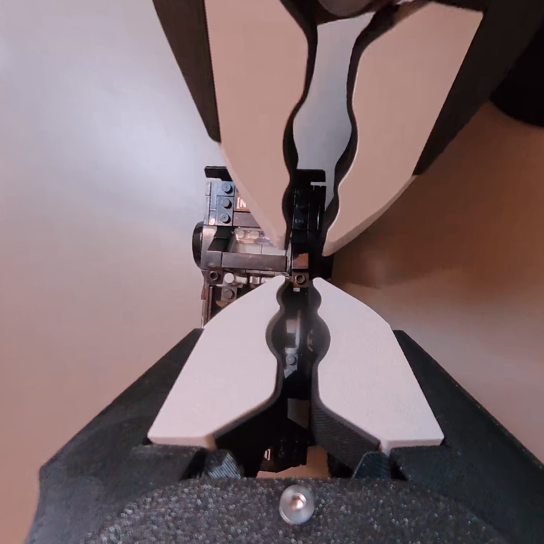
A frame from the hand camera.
* **the black lego car near (248, 255) or the spot at pixel (70, 236) farther away:** the spot at pixel (70, 236)
* **the spot at pixel (119, 251) distance from lens:** 205 millimetres
* **the spot at pixel (275, 375) distance from lens:** 75 millimetres
* **the spot at pixel (410, 374) vs the spot at pixel (526, 229) nearer:** the spot at pixel (410, 374)
* **extra camera distance the spot at pixel (534, 262) compared to the spot at pixel (380, 59):** 76 millimetres
* **the black lego car near (248, 255) to the spot at pixel (534, 262) dist:** 166 millimetres
* **the spot at pixel (275, 375) to the spot at pixel (410, 374) dist:** 37 millimetres
